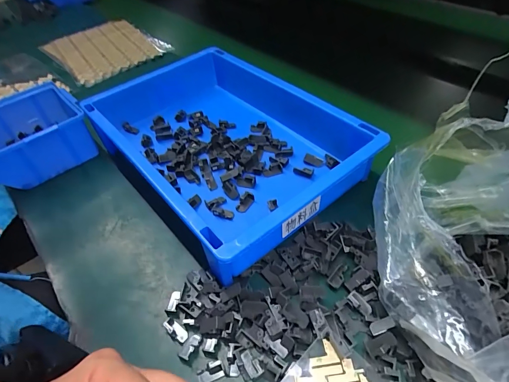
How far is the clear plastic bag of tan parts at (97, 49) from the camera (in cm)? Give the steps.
Endpoints: (39, 48), (172, 47)
Physical size: about 26.3 cm
Apparent size = sqrt((172 - 39)^2 + (48 - 47)^2) = 133 px
Focal length: about 330 px
Distance from the camera = focal length * physical size / apparent size = 330 * 26.3 / 133 = 65.3 cm
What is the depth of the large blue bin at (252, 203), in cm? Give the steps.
Endpoints: (200, 263), (377, 128)
Physical size: about 26.2 cm
Apparent size = sqrt((377 - 200)^2 + (263 - 128)^2) = 223 px
Distance from the camera = focal length * physical size / apparent size = 330 * 26.2 / 223 = 38.8 cm
